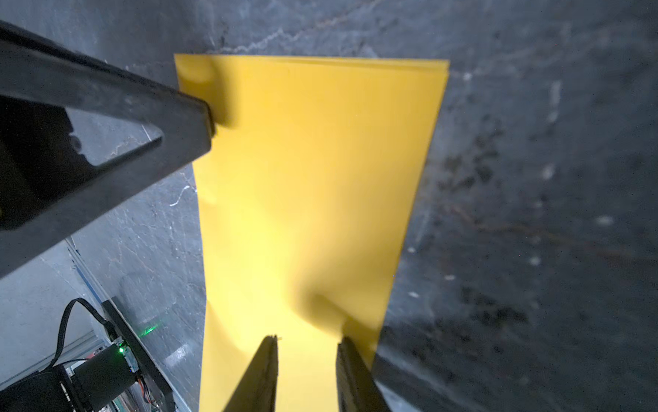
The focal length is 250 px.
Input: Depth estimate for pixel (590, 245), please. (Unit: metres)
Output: 0.051
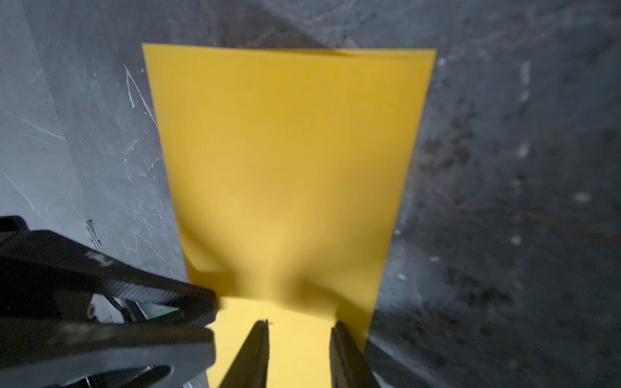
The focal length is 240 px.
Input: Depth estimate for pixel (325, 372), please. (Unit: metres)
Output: 0.104
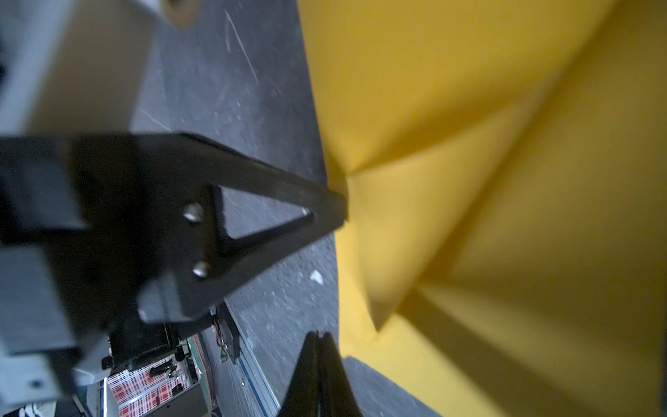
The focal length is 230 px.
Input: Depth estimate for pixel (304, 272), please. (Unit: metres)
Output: 0.158
